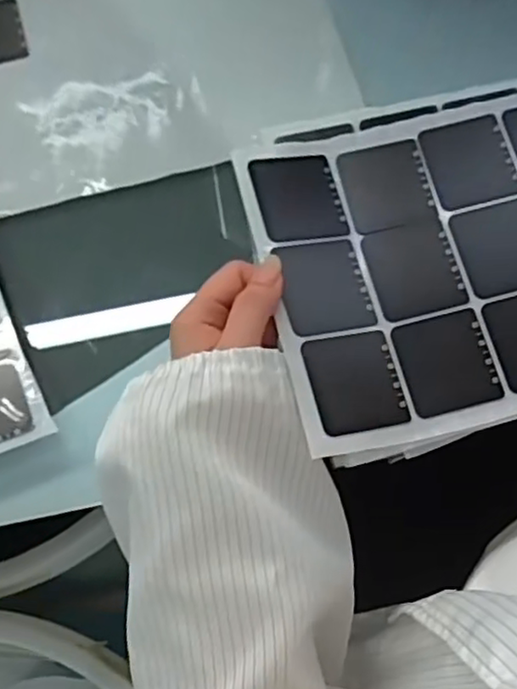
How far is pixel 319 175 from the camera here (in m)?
0.425

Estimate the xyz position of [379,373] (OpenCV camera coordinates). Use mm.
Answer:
(66, 17, 364)

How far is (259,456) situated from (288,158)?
0.187 meters

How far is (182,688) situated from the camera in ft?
1.012

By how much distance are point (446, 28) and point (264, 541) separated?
428 millimetres

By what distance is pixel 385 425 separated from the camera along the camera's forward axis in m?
0.351

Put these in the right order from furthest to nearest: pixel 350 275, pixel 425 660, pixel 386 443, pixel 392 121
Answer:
pixel 392 121, pixel 350 275, pixel 386 443, pixel 425 660

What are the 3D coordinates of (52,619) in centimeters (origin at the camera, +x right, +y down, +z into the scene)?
(-18.6, 24.7, 57.5)

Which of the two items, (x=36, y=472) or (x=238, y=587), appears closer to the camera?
(x=238, y=587)

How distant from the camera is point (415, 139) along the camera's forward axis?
429 mm

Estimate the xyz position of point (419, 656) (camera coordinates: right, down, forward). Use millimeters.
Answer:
(83, 159, 315)

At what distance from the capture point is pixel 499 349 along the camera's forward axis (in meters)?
0.369

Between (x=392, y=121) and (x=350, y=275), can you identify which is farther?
(x=392, y=121)

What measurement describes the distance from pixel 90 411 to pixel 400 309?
20.2cm

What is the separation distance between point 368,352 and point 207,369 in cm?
9.1

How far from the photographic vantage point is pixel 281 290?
1.215 ft

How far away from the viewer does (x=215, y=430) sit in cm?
32.7

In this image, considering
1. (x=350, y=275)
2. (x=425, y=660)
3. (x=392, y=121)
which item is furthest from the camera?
(x=392, y=121)

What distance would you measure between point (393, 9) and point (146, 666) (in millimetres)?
505

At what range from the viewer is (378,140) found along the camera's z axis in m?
0.433

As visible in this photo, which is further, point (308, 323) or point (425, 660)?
point (308, 323)

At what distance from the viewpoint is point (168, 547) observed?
0.318 meters

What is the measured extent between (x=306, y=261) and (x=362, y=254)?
1.34 inches
